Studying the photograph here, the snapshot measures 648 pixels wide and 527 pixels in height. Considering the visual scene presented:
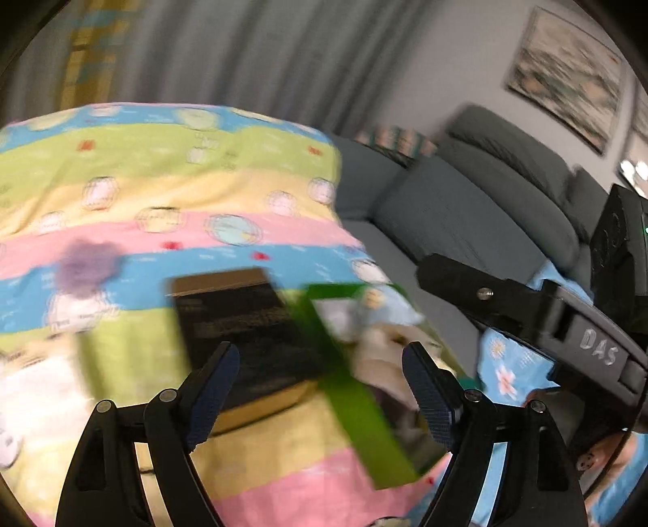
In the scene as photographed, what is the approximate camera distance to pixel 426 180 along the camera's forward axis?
2.463 feet

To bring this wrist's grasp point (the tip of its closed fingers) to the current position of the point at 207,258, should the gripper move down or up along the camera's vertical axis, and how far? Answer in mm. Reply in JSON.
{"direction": "up", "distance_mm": 66}

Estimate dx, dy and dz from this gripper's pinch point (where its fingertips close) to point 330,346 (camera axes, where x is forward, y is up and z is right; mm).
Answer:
(141, -42, 10)

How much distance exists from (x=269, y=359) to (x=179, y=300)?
0.330 feet

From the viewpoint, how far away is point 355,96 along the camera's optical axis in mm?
1007

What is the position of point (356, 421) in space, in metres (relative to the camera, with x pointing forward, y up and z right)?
(0.234, -0.154, 0.037)

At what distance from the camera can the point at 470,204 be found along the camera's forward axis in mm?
677

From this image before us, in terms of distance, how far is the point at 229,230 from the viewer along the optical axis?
45.2 cm

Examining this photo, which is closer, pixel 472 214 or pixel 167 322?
pixel 167 322

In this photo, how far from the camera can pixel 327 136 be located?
2.328 ft

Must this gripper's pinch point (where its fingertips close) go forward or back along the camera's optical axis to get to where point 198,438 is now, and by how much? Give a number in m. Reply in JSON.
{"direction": "back", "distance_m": 0.064}

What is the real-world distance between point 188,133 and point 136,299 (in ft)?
1.19

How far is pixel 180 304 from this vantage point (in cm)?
20.3

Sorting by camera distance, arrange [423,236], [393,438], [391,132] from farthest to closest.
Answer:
[391,132] > [423,236] > [393,438]

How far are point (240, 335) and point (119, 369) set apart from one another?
0.539 ft

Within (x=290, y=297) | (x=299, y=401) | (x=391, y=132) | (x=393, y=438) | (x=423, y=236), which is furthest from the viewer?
(x=391, y=132)

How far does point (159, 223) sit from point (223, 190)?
0.532ft

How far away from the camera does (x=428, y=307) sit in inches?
22.69

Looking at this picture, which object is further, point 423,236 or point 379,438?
point 423,236

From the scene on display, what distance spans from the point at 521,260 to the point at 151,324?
87.6 cm

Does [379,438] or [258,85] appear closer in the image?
[379,438]

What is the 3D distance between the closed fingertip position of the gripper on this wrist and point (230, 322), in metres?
0.11

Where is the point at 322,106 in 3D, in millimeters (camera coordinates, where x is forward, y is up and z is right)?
(980, 810, 4)

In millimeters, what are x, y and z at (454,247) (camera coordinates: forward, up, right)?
(663, 91, 395)

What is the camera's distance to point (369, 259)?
0.60m

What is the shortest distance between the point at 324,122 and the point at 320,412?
1231 mm

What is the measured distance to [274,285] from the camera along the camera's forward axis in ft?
0.88
